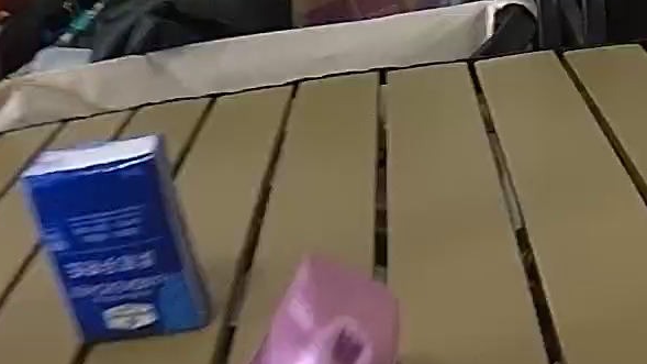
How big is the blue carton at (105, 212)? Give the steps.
True size ≈ 7.7 cm
Opposite edges: (86, 145), (143, 337)
Apparent size = √((143 - 86)² + (337 - 145)²) = 200 px
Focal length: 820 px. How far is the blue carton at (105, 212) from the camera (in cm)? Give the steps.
Distance from the camera = focal length · true size / apparent size = 820 · 7.7 / 200 = 31.6 cm
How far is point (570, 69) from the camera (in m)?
0.505
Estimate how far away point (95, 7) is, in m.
0.699
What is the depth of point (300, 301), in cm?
22.0
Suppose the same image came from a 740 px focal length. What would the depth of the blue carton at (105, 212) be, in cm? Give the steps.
Distance from the camera = focal length · true size / apparent size = 740 · 7.7 / 200 = 28.5 cm
